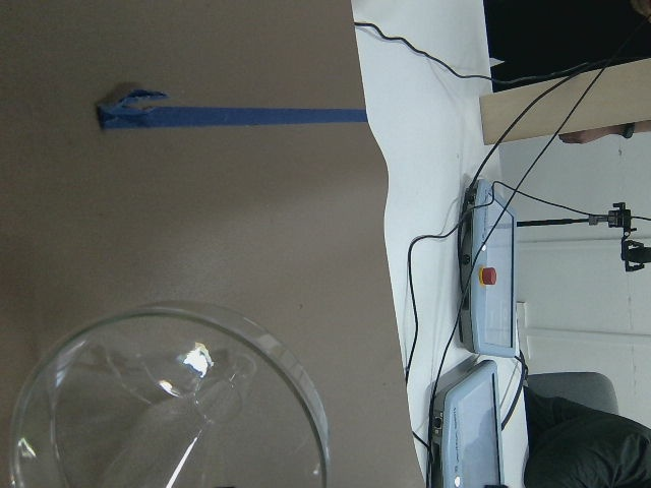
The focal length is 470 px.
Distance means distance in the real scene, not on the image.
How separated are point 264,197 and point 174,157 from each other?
6.4 cm

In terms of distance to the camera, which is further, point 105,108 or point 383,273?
point 383,273

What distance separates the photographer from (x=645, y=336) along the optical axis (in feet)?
6.477

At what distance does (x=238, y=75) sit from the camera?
26.8cm

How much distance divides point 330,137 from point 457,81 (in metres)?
0.561

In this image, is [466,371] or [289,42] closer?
[289,42]

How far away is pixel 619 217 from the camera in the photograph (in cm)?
97.1

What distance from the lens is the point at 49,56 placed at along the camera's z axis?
187 millimetres

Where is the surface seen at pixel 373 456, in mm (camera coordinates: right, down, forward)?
(37, 163, 364)

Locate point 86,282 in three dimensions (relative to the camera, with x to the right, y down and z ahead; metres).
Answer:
(-0.099, 0.015, 0.196)

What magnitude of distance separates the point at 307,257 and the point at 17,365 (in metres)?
0.174

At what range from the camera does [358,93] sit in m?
0.366

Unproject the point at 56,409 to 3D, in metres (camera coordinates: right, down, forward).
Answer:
(-0.105, 0.064, 0.183)

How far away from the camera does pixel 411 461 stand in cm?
41.1

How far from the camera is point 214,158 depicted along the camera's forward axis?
252 mm

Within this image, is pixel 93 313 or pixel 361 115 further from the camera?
pixel 361 115

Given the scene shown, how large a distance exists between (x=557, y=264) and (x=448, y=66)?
5.469 ft

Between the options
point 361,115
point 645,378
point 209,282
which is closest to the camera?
point 209,282

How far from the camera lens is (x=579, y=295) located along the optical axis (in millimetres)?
2116

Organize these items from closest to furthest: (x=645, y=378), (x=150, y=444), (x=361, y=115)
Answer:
(x=150, y=444) < (x=361, y=115) < (x=645, y=378)

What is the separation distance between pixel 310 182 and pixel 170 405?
16.6 cm

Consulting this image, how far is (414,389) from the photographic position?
2.119 feet

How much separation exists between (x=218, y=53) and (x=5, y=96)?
0.113 m
